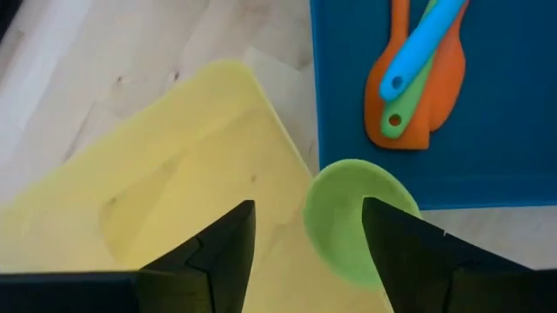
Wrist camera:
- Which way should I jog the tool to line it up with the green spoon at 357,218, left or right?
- Easy: right.
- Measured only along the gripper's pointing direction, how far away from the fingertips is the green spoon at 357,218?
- I'd say 0.7 cm.
